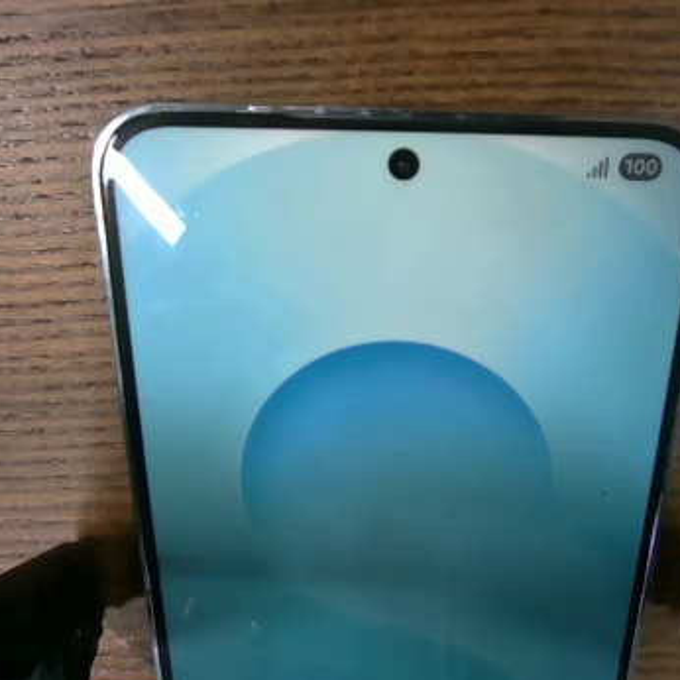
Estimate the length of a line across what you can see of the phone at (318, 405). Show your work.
Actual size ≈ 7.3 cm
Edges: (124, 405), (677, 405)
Size in the image = 677 - 124 = 553 px
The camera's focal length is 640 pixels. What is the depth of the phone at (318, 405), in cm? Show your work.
Depth = focal length × actual size / size in the image = 640 × 7.3 / 553 = 8.4 cm
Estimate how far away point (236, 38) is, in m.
0.075
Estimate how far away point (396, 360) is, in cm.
8.1
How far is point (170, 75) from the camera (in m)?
0.077
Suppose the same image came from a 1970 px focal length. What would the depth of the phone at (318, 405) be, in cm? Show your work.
Depth = focal length × actual size / size in the image = 1970 × 7.3 / 553 = 26.0 cm
